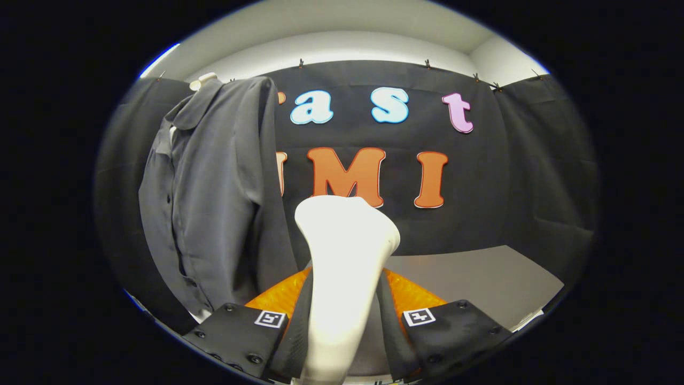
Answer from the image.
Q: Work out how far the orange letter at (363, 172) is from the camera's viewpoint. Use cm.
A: about 86.5 cm
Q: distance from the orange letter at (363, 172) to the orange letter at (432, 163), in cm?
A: about 37.8 cm
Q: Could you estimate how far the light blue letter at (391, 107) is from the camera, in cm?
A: about 79.8 cm
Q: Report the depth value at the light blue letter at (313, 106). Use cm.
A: about 83.2 cm
